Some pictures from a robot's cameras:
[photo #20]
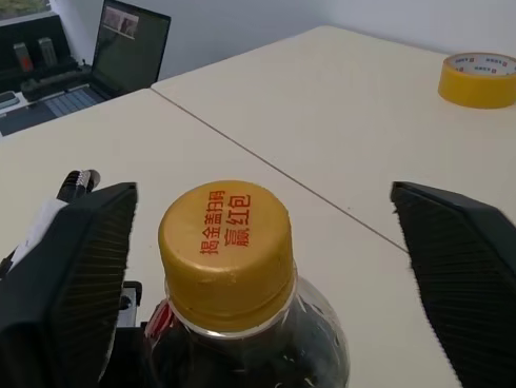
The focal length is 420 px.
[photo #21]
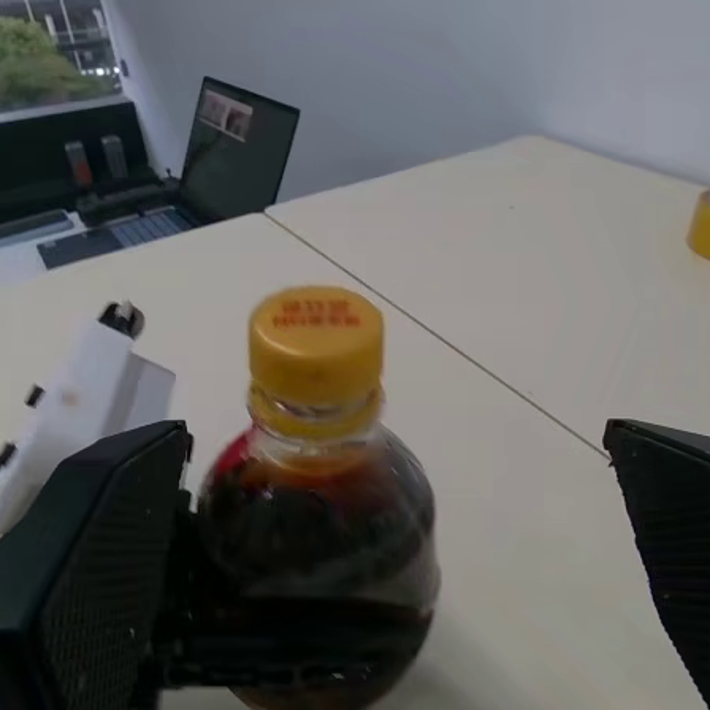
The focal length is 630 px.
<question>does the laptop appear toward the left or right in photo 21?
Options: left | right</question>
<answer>left</answer>
